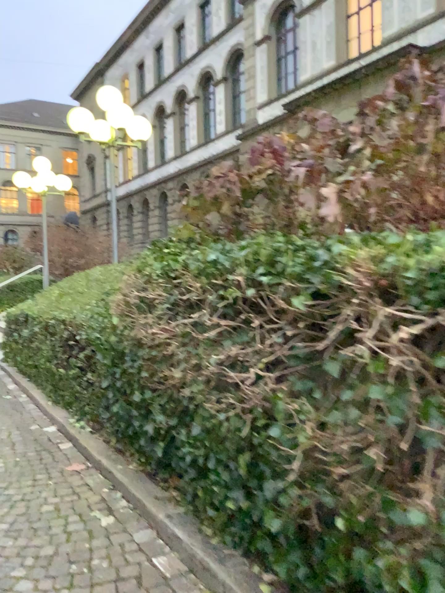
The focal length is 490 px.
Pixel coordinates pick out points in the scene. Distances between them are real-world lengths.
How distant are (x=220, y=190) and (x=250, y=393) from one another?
158 cm

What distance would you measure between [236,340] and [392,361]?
3.17ft

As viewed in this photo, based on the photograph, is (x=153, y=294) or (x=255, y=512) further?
(x=153, y=294)

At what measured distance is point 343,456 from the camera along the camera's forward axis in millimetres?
1768

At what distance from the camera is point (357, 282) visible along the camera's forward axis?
180cm

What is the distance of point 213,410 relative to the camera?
2.49 metres

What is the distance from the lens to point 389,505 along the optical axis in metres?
1.57

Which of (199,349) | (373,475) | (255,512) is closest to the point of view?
(373,475)

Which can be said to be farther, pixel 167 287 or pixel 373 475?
pixel 167 287

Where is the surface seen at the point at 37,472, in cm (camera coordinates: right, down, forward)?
(-134, 133, 357)

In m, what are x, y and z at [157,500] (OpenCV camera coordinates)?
(-0.38, 1.26, 2.94)

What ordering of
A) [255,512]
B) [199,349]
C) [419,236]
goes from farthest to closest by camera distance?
[199,349] > [255,512] > [419,236]

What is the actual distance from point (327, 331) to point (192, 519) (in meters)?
1.38

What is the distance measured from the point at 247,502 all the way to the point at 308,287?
41.5 inches

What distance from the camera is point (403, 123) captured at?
8.42 feet

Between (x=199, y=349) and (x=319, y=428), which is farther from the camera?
(x=199, y=349)

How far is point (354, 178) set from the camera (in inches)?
110

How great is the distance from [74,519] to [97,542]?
0.32m

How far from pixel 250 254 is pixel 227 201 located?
1.04 meters

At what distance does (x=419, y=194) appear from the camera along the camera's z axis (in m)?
2.52

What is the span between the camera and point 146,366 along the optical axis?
124 inches

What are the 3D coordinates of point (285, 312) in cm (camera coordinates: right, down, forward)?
(30, 11, 234)

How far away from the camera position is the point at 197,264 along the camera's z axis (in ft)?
9.22
